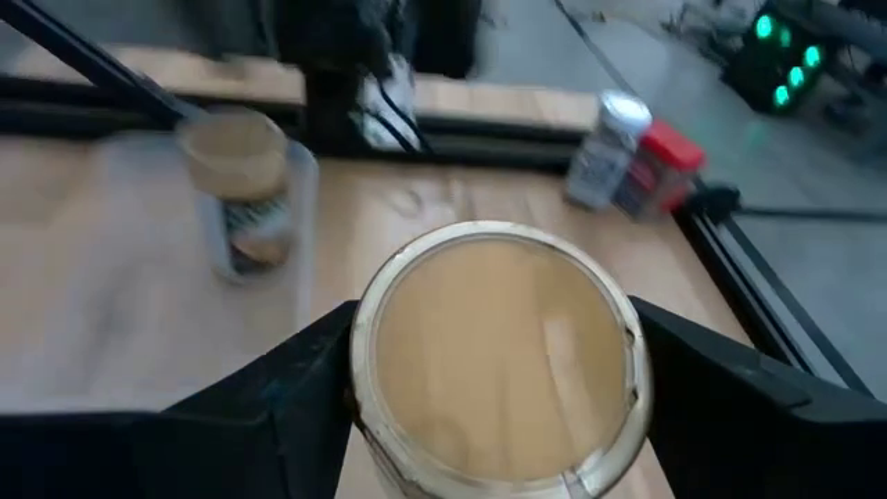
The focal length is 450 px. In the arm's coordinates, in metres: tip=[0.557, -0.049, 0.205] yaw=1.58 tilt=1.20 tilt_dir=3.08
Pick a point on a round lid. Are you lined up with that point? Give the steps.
Round lid: pixel (496, 345)
Spot straight below the gripper: (487, 326)
Error right in the image: about -0.002 m
Error up in the image: about -0.016 m
Image right, in the arm's axes = (cos(yaw), sin(yaw)) = (cos(1.58), sin(1.58)) = (-0.009, 1.000)
Image up, in the arm's axes = (-sin(yaw), cos(yaw)) = (-1.000, -0.009)
Move = error right * image right + error up * image up = -0.002 * (-0.009, 1.000) + (-0.016) * (-1.000, -0.009) = (0.016, -0.002) m
New position = tip + move = (0.557, -0.049) + (0.016, -0.002) = (0.573, -0.051) m
Length of the move = sqrt(0.016^2 + (-0.002)^2) = 0.016 m
Lined up (within 0.02 m)? 0.016 < 0.02, so yes
